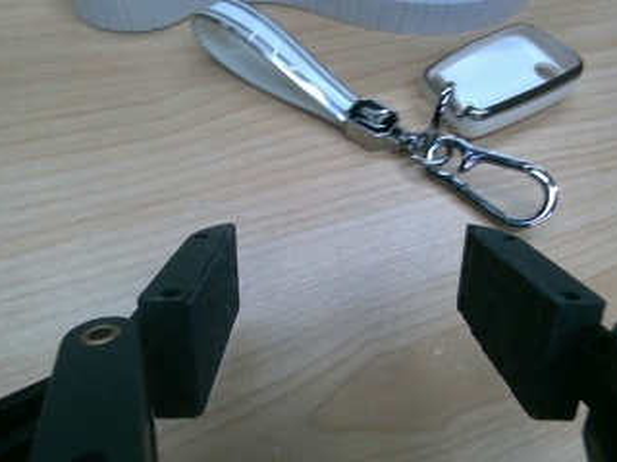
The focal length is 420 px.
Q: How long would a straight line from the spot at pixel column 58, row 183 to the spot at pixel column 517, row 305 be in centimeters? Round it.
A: about 14 cm
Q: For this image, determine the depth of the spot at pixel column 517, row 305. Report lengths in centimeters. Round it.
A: about 8 cm
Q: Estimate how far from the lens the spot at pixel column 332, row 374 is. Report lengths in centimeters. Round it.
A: about 11 cm
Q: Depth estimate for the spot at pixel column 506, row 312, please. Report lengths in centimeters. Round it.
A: about 8 cm
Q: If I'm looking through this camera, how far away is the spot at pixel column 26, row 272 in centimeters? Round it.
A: about 12 cm
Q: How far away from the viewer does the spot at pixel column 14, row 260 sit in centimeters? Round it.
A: about 12 cm
